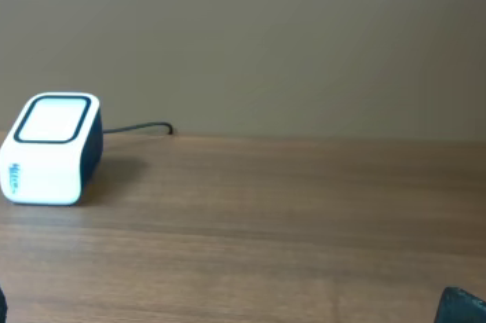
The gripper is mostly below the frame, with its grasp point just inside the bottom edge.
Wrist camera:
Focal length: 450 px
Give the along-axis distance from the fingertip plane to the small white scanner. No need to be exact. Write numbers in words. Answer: Thirty-five centimetres.
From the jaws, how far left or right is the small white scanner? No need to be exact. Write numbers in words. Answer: Left by eighteen centimetres.
